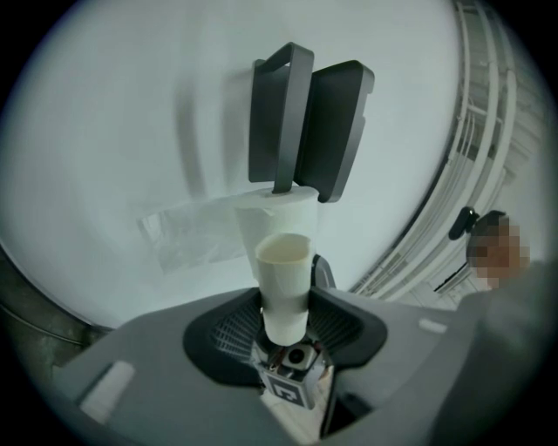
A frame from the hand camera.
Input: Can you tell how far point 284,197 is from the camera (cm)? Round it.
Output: 12 cm
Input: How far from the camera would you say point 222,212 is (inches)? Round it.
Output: 8 in
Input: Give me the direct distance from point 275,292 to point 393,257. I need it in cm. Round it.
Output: 176 cm
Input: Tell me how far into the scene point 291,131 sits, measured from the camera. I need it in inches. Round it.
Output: 4 in
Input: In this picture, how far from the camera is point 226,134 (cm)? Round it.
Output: 14 cm
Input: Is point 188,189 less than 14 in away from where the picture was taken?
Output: yes
